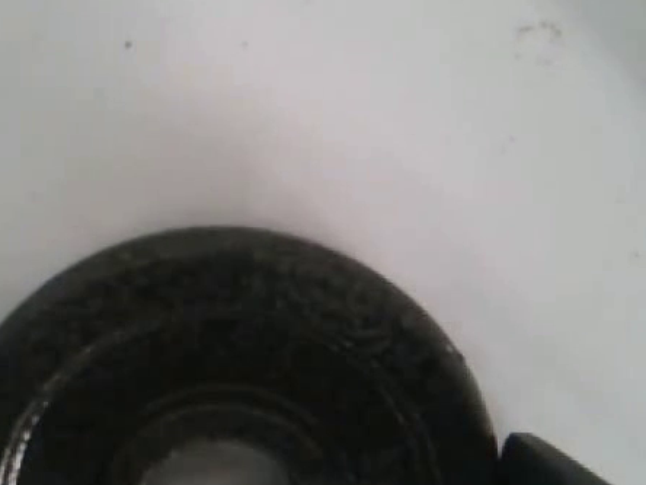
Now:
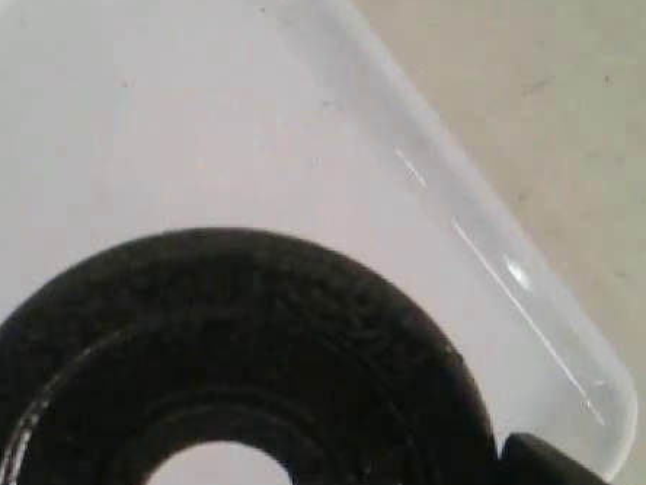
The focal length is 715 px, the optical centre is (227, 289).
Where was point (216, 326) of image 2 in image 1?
moved
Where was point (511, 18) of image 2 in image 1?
out of view
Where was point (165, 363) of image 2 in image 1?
moved
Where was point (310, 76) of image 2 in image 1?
out of view
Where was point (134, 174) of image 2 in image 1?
[112, 200]
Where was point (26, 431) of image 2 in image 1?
moved
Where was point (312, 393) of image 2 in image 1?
moved
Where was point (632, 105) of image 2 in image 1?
out of view
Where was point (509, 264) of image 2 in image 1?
out of view
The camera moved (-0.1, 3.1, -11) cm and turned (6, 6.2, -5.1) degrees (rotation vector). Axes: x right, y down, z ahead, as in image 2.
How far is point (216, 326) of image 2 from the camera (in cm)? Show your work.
In image 1: it moved, so can't triangulate
Depth ≈ 9.4 cm
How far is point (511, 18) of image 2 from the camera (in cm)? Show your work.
In image 1: out of view, so can't triangulate
Depth ≈ 23.1 cm
